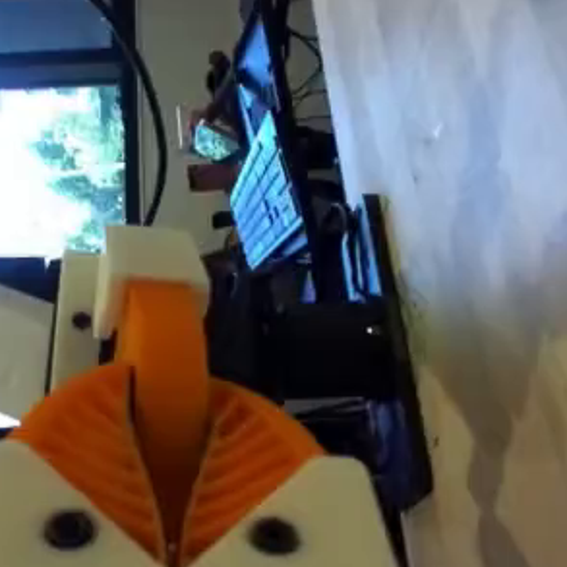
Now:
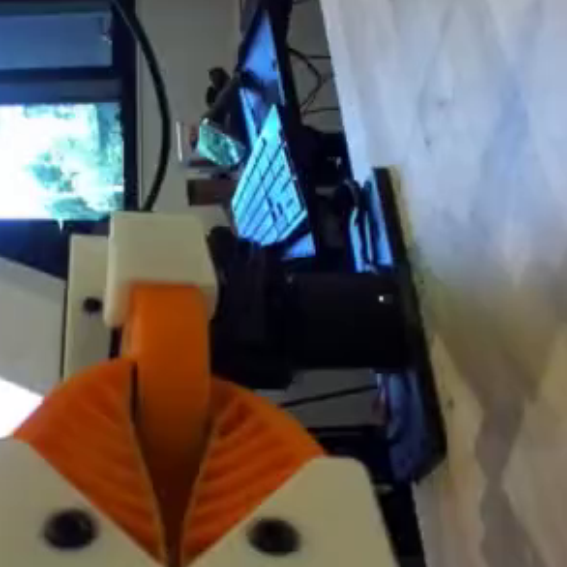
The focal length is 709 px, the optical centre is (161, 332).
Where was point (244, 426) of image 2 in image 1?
on the gripper
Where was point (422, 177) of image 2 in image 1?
[410, 208]
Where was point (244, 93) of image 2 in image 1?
[241, 90]
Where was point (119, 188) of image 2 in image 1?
[121, 167]
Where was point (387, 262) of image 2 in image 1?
[377, 291]
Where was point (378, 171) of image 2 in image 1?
[368, 197]
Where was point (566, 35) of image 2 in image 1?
[544, 100]
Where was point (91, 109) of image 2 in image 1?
[92, 89]
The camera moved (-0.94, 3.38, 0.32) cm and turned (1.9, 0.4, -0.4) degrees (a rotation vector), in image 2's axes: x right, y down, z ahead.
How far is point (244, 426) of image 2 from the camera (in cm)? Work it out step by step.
Same point in image 1: it moves with the camera, so can't triangulate
Depth ≈ 17.0 cm
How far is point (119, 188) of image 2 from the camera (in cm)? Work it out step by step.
Same point in image 1: (121, 167)
Lens distortion: small
Corrected for the turn = (121, 167) rotated by (-1.9, -0.4, 0.4) degrees = (117, 191)
Disparity in y = 191 - 188 = 3 px, too small to triangulate
Depth ≈ 269.2 cm
